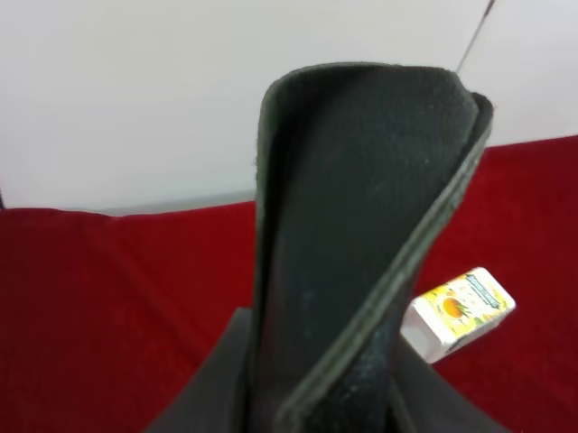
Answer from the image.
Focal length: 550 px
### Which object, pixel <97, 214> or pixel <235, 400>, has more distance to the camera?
pixel <97, 214>

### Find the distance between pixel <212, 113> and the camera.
373 millimetres

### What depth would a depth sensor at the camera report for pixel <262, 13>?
318 millimetres

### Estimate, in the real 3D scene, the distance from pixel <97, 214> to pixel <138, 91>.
120 millimetres

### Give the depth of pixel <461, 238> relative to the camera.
458 millimetres

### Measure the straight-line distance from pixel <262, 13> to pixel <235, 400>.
276 millimetres

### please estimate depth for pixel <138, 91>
340 millimetres

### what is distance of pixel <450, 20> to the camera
362 millimetres

